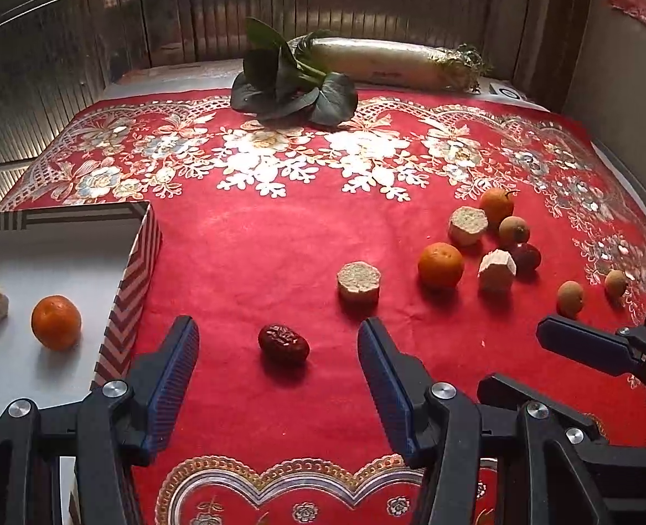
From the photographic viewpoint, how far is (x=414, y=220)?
270 millimetres

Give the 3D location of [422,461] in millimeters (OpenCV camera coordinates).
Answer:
(25, 46, 68)

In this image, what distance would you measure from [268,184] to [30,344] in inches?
9.06

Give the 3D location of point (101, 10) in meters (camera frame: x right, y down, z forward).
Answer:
(-0.418, -0.496, 0.424)

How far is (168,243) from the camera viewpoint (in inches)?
9.19

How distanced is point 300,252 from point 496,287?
0.470ft

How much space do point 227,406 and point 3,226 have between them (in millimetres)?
256

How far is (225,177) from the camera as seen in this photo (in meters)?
0.287

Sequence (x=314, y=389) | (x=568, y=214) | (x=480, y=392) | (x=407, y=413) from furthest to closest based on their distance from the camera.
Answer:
(x=568, y=214), (x=314, y=389), (x=480, y=392), (x=407, y=413)

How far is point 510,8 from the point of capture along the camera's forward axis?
0.484m

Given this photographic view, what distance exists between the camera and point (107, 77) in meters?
0.543

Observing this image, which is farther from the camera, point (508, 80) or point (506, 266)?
point (508, 80)

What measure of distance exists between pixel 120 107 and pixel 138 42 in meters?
0.250

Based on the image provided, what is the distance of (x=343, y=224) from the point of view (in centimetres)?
26.1

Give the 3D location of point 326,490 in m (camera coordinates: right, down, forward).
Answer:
(0.006, 0.111, 0.140)

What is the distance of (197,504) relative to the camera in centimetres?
12.6

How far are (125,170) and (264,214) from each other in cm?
16.0

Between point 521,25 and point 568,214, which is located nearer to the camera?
point 568,214

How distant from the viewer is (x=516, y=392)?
0.105 meters

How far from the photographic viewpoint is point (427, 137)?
0.358 meters

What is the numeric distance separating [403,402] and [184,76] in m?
0.581

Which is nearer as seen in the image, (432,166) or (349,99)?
(432,166)

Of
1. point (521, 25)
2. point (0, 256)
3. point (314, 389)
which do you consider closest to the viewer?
point (314, 389)
